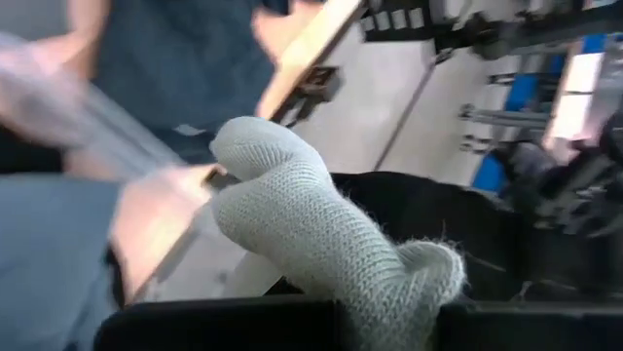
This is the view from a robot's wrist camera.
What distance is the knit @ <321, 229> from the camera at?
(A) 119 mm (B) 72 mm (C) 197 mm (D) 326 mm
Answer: (B)
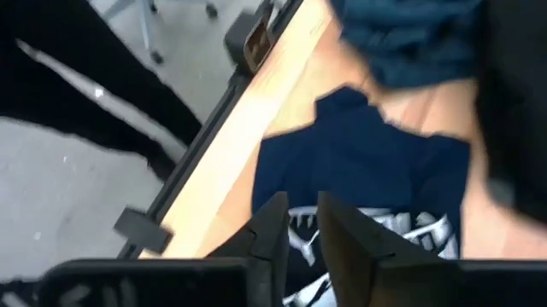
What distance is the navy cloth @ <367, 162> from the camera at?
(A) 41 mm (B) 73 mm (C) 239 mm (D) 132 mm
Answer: (C)
